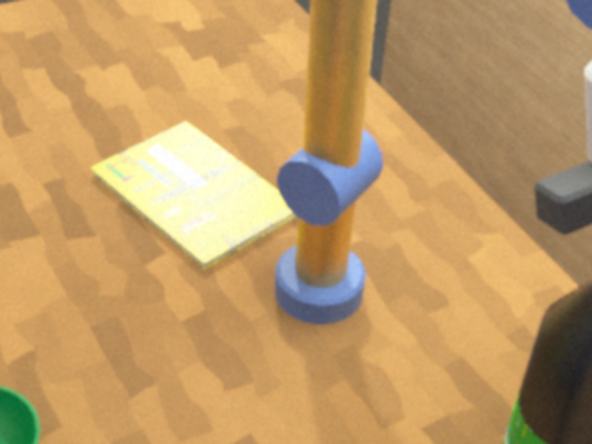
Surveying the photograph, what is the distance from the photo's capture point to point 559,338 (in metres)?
0.704

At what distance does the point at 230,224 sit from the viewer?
1116mm

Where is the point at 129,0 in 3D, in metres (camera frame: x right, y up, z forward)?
(-0.226, 0.299, 1.454)

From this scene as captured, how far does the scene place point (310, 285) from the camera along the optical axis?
1020mm

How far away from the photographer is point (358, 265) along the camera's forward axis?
1046 millimetres

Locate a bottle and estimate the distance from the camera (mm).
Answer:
(576, 411), 713 mm

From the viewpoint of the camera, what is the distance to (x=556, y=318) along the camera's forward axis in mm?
713

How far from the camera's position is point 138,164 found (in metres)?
1.182

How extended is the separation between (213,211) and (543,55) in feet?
1.948

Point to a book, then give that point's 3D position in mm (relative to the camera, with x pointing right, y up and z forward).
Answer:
(195, 193), at (-109, 31, 1150)

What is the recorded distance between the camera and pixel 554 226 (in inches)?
29.65

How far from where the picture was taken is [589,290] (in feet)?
2.276

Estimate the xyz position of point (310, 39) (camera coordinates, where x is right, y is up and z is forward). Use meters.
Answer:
(0.012, 0.146, 0.856)
